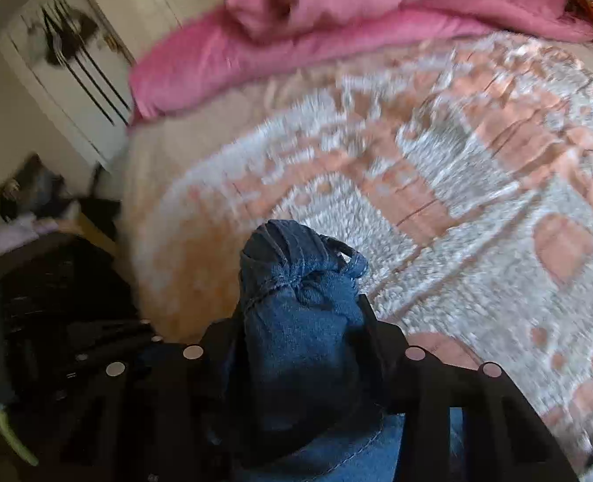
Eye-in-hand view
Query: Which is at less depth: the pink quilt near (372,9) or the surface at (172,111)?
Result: pink quilt near (372,9)
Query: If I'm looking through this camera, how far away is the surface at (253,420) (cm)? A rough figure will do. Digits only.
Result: 8
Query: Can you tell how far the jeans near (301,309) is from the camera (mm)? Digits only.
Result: 106
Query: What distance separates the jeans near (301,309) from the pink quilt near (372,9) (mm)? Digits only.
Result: 361
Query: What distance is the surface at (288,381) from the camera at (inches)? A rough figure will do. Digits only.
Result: 4
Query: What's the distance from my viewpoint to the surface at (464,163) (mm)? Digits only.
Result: 170
